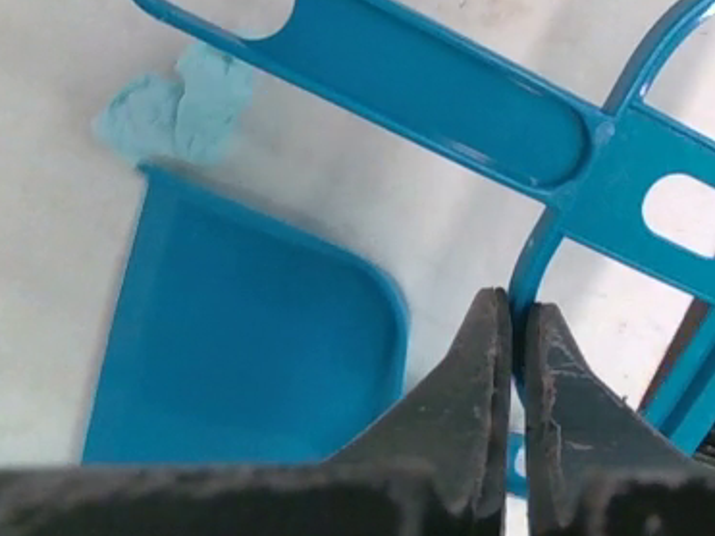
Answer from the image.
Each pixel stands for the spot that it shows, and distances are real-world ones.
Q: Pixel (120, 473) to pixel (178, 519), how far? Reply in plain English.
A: Approximately 0.004 m.
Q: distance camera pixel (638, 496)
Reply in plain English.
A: It's about 0.032 m away.
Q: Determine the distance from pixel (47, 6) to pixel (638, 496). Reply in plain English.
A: Close to 0.333 m.
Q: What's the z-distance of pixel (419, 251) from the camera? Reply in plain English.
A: That's 0.302 m.
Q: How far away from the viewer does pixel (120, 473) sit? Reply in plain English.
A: Its depth is about 0.038 m.
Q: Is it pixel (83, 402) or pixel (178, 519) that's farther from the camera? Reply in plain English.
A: Farther: pixel (83, 402)
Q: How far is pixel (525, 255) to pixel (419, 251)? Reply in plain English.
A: Looks like 0.164 m.
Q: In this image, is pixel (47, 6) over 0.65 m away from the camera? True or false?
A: False.
